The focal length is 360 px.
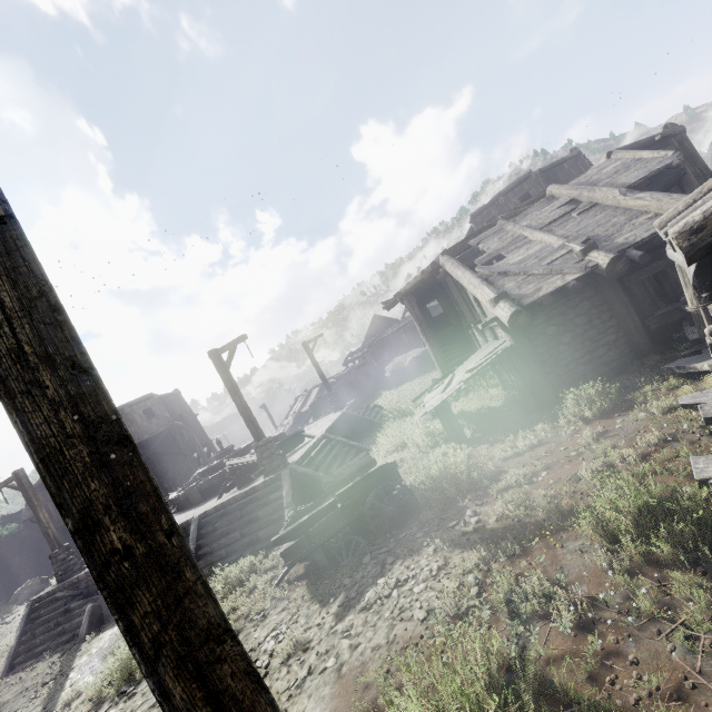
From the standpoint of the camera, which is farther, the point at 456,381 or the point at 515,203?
the point at 515,203

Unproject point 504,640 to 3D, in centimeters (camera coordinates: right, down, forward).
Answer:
(160, 307, 384)

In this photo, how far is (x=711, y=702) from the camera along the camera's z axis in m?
2.60

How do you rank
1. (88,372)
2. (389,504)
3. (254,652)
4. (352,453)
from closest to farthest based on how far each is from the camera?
(88,372) < (254,652) < (389,504) < (352,453)

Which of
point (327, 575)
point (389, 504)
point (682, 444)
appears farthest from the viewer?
point (389, 504)

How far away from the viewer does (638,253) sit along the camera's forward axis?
841 cm

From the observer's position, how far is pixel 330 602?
20.4 feet

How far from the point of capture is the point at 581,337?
949cm

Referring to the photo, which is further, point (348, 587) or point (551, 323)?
point (551, 323)

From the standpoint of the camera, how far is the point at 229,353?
1229 centimetres

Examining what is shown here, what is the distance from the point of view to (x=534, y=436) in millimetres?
7789

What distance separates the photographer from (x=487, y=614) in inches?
168

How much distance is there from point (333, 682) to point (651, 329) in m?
10.4

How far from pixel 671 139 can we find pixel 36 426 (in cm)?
1915

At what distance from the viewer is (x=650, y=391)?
7336 millimetres

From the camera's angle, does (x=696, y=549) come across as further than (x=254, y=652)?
No

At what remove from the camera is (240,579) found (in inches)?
351

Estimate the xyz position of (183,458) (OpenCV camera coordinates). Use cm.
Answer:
(-1495, 889, 3077)

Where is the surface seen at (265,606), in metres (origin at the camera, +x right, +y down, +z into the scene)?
(-1.84, 5.10, 7.24)

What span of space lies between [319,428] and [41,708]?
1206cm

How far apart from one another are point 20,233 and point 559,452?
8.07 meters

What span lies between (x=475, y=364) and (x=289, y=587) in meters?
7.36

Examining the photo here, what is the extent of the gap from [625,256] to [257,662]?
37.4ft
